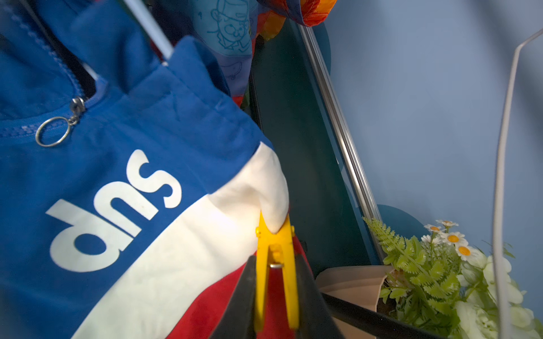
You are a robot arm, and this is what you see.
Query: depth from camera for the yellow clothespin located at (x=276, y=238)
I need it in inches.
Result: 3.7 in
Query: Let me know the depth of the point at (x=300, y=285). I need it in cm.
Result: 7.5 cm
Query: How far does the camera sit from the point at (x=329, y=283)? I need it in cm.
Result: 43.2 cm
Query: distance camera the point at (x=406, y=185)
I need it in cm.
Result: 49.6 cm
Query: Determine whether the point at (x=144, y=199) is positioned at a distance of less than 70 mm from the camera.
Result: no
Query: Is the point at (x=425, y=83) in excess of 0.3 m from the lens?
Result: yes
